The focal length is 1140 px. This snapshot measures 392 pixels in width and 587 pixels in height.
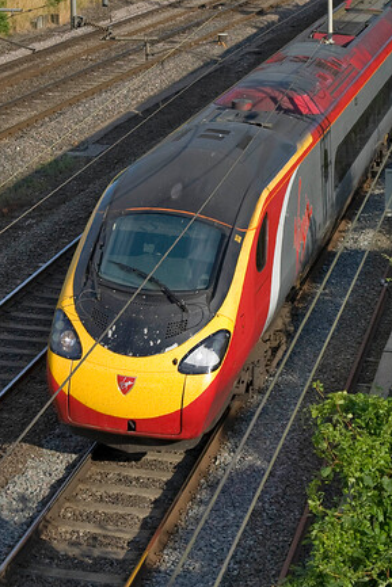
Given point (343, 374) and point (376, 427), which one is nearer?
point (376, 427)

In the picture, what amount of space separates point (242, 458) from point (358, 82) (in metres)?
8.10

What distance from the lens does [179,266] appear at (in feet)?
38.8

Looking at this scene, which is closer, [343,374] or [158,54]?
[343,374]

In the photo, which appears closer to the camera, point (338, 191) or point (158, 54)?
point (338, 191)

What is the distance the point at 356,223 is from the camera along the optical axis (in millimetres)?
18913

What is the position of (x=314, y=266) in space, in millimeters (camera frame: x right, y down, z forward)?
(1768, -405, 17046)

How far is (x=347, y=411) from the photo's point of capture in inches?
327

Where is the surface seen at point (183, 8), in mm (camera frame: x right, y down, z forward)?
(-437, -9913, 39212)

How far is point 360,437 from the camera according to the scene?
24.6 ft

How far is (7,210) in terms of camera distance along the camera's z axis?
20.0 meters

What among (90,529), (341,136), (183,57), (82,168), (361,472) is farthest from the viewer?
(183,57)

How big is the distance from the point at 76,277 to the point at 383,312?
5406mm

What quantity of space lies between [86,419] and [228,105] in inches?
223

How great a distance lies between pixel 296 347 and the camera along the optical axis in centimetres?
1470

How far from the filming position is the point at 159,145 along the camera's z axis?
46.6 feet

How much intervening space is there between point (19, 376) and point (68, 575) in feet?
12.2

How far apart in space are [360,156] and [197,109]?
26.5 feet

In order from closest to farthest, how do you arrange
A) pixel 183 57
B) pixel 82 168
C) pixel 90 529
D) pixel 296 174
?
1. pixel 90 529
2. pixel 296 174
3. pixel 82 168
4. pixel 183 57

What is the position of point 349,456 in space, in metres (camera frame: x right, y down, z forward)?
(0.98, 1.04, 7.32)

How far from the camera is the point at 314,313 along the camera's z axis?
1567 cm

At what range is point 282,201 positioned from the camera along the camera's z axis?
13371 mm

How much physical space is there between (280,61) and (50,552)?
9.79 m
